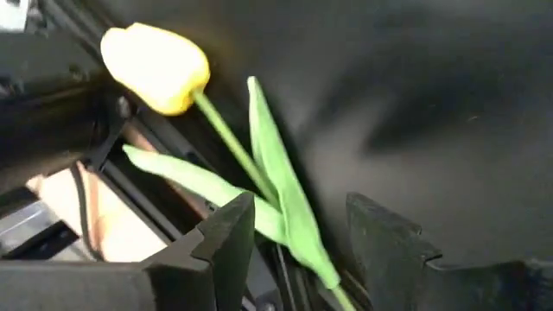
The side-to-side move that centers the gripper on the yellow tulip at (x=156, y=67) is 65 mm to the left.
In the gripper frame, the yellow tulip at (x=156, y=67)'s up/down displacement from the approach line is 51 mm up.
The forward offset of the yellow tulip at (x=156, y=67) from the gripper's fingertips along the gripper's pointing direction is 34 mm.
